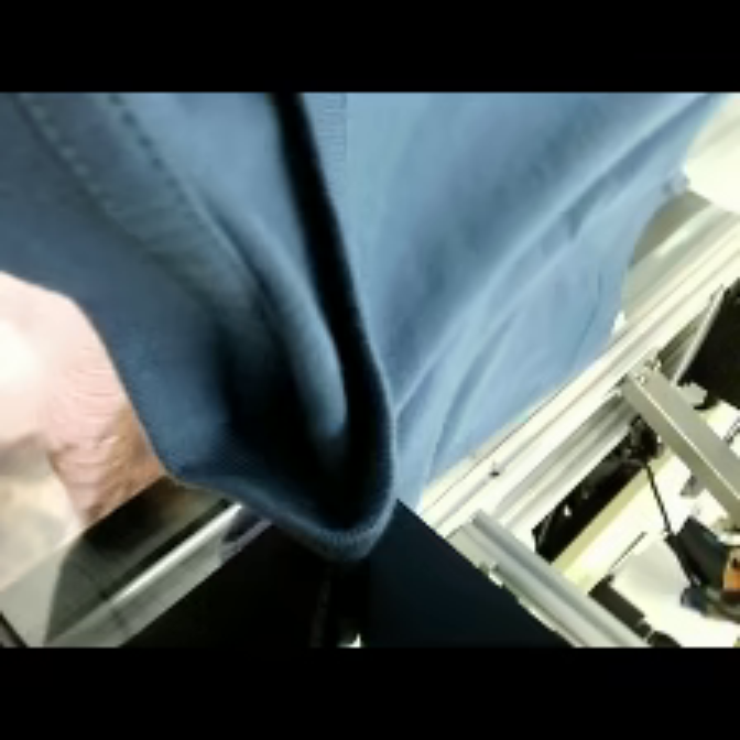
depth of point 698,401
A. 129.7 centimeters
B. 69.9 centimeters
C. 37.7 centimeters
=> B.
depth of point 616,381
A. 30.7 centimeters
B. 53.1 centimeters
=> B.
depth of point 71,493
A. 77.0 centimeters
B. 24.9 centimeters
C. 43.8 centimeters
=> B.
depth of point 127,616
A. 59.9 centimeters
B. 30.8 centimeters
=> B.
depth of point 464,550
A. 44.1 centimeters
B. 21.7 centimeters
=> A.
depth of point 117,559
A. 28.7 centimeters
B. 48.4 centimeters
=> A.
